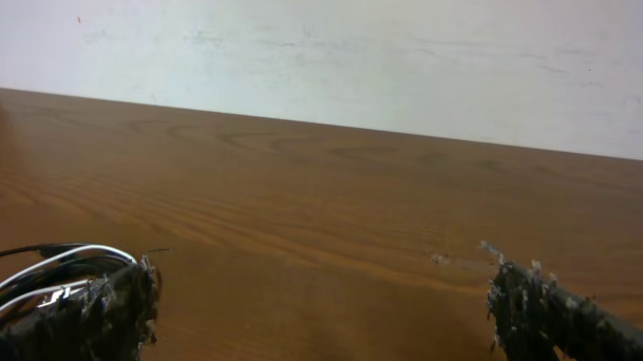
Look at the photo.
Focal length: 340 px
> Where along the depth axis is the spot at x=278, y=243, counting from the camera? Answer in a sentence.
The camera depth at the spot at x=278, y=243 is 36.1 cm.
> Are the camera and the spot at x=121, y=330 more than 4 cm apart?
yes
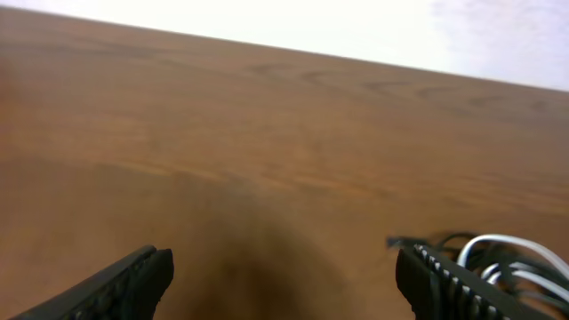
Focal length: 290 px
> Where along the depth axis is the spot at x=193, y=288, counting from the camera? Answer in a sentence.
The camera depth at the spot at x=193, y=288 is 22.5 cm.
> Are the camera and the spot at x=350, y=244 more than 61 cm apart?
no
